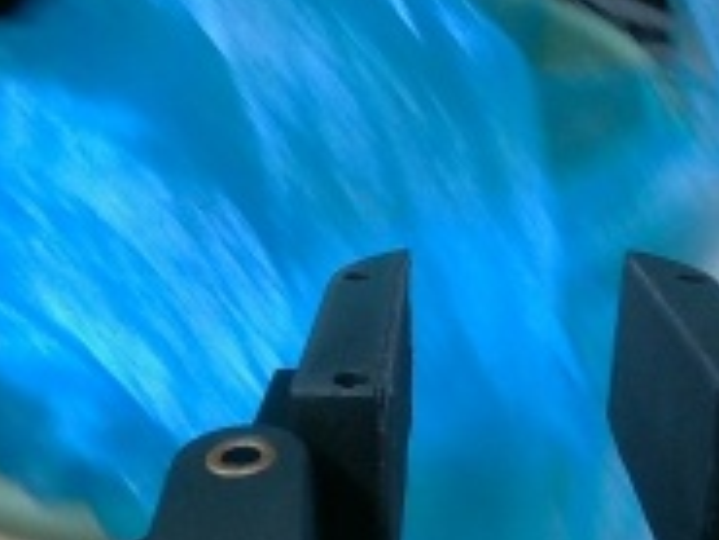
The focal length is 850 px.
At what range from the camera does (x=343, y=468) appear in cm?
7.6

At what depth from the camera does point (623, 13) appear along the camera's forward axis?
1745 mm

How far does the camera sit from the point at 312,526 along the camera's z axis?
0.219 feet

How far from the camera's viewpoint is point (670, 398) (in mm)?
85

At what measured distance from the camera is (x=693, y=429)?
0.258 ft

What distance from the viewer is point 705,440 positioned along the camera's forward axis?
0.076 meters

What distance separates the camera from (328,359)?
0.082m

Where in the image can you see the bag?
(192, 114)

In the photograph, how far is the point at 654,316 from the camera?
9.1 cm
